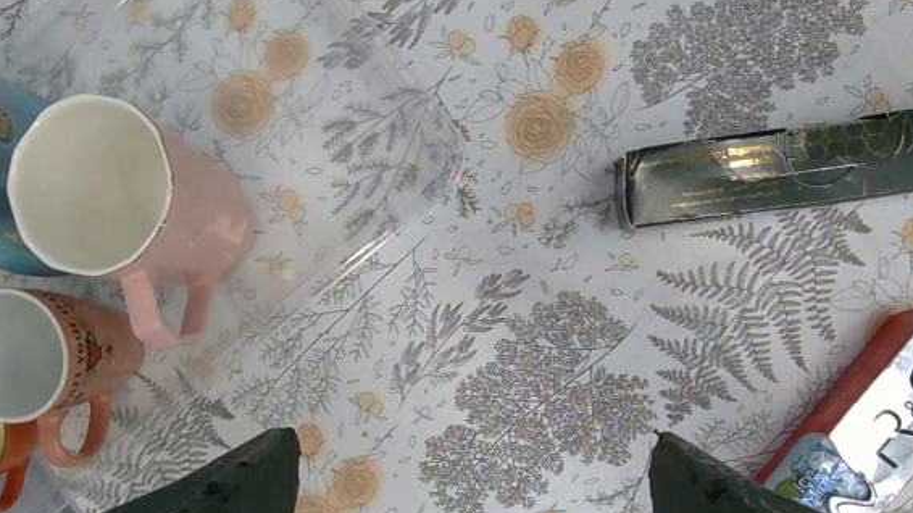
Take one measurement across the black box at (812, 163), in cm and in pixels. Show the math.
Actual span ≈ 3.8 cm
Edges: (808, 129), (818, 204)
Apparent span = sqrt((818 - 808)^2 + (204 - 129)^2) = 76 px
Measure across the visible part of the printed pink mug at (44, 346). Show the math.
Actual span ≈ 7.1 cm
Edges: (8, 422), (68, 297)
Apparent span = sqrt((68 - 8)^2 + (422 - 297)^2) = 139 px
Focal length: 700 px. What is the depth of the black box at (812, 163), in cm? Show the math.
Distance = focal length * actual span / apparent span = 700 * 3.8 / 76 = 35.0 cm
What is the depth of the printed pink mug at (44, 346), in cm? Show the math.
Distance = focal length * actual span / apparent span = 700 * 7.1 / 139 = 35.8 cm
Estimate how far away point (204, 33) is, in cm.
42.5
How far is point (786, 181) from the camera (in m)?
0.347
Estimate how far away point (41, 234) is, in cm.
32.4
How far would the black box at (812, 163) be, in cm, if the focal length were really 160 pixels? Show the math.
Distance = focal length * actual span / apparent span = 160 * 3.8 / 76 = 8.0 cm
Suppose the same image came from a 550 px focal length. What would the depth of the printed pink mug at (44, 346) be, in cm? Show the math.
Distance = focal length * actual span / apparent span = 550 * 7.1 / 139 = 28.1 cm
